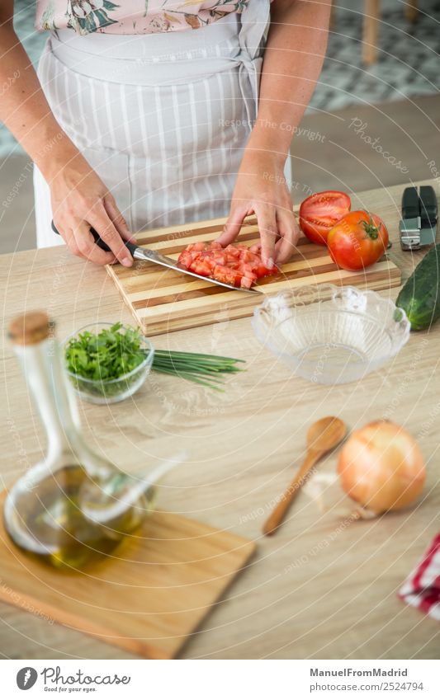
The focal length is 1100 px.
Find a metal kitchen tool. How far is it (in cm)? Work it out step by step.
Position in the image: (161, 261)
Edge pixels: (52, 222), (260, 293)
Apparent size = √((260 − 52)² + (293 − 222)²) = 220 px
Real size ≈ 28.3 cm
Distance = focal length × real size ÷ apparent size = 1100 × 28.3 ÷ 220 = 141.5 cm
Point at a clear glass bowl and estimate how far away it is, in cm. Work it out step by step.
Position in the image: (331, 331)
Edge pixels: (252, 324), (409, 335)
Apparent size = √((409 − 252)² + (335 − 324)²) = 157 px
Real size ≈ 18.6 cm
Distance = focal length × real size ÷ apparent size = 1100 × 18.6 ÷ 157 = 130.3 cm
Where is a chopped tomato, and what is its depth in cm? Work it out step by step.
Position in the image: (225, 263)
Edge pixels: (180, 255), (276, 271)
Apparent size = √((276 − 180)² + (271 − 255)²) = 97 px
Real size ≈ 12.4 cm
Distance = focal length × real size ÷ apparent size = 1100 × 12.4 ÷ 97 = 140.6 cm
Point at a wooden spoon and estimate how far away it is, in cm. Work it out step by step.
Position in the image: (314, 453)
Edge pixels: (265, 534), (336, 418)
Apparent size = √((336 − 265)² + (534 − 418)²) = 136 px
Real size ≈ 14.2 cm
Distance = focal length × real size ÷ apparent size = 1100 × 14.2 ÷ 136 = 114.9 cm
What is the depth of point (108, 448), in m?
1.18
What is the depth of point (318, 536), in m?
1.08
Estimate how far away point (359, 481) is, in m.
1.09
